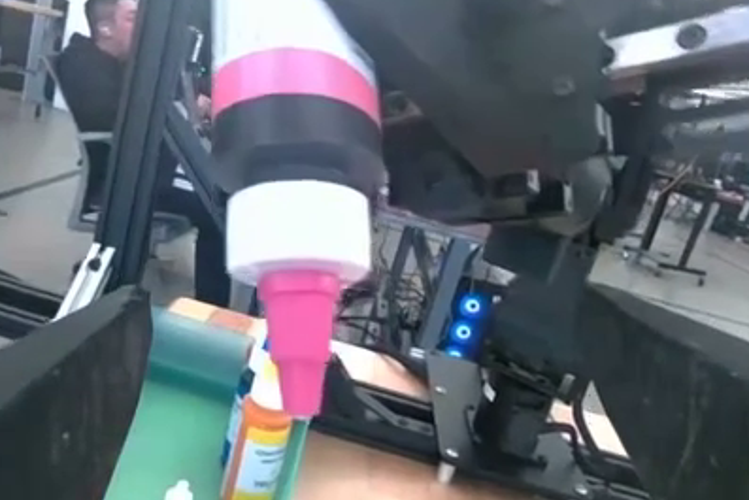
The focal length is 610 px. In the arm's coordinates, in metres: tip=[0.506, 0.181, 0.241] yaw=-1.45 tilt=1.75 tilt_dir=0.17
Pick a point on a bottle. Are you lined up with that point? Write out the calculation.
Bottle: at (289, 91)
Spot straight below the gripper: (372, 319)
Offset right in the picture: about -0.023 m
Offset up in the picture: about 0.006 m
Picture right, in the arm's axes = (cos(yaw), sin(yaw)) = (cos(-1.45), sin(-1.45)) = (0.121, -0.993)
Picture up, in the arm's axes = (-sin(yaw), cos(yaw)) = (0.993, 0.121)
Move = offset right * picture right + offset up * picture up = -0.023 * (0.121, -0.993) + 0.006 * (0.993, 0.121) = (0.003, 0.024) m
Goal = tip + move = (0.506, 0.181) + (0.003, 0.024) = (0.509, 0.205) m
Length of the move = sqrt(0.003^2 + 0.024^2) = 0.024 m
Lined up (within 0.02 m)? 0.024 >= 0.02, so no
